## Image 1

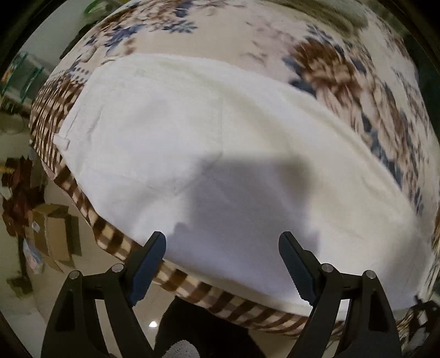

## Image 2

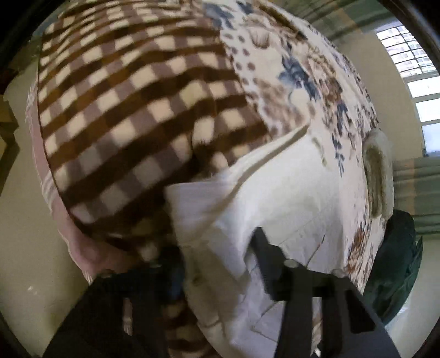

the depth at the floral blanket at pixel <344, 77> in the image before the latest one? 19.8 cm
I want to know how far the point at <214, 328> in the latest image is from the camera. 9.3 cm
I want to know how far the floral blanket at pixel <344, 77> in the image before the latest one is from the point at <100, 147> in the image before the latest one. 41.3 cm
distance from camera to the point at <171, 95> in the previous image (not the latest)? 18.3 cm
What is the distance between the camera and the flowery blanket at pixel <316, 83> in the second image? 21.5 cm
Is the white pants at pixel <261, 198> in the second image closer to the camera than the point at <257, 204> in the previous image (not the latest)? yes
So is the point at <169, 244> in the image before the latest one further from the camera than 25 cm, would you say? no
